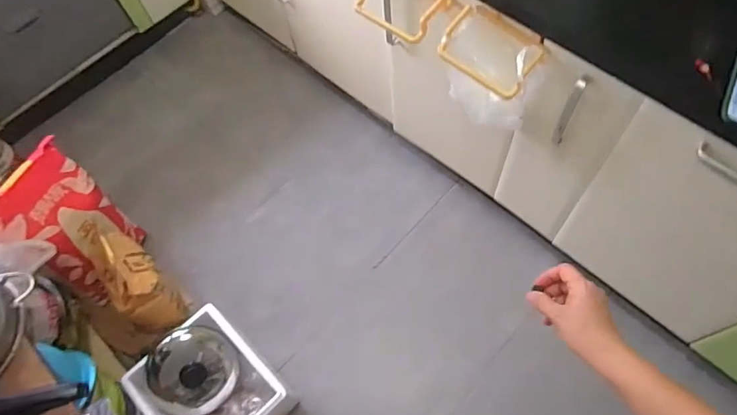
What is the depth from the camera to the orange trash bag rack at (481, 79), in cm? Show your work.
Edges: (450, 21), (529, 75)
Physical size across the line of sight ≈ 18.6 cm
Size in the image = √((529 − 450)² + (75 − 21)²) = 96 px
Focal length ≈ 480 px
Depth = focal length × physical size ÷ size in the image = 480 × 18.6 ÷ 96 = 93.0 cm
